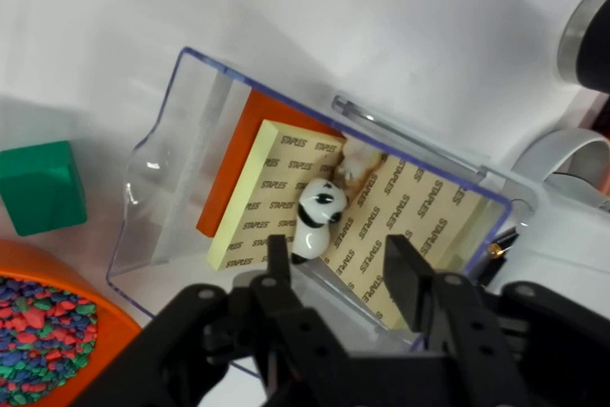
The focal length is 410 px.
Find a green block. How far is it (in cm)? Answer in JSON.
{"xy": [40, 187], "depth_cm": 17.6}
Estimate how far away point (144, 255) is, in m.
0.247
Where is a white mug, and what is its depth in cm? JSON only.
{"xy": [566, 152], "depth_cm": 31.4}
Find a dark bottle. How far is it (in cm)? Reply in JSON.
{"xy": [597, 48], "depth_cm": 27.0}
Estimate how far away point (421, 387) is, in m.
0.087
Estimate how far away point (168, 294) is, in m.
0.270
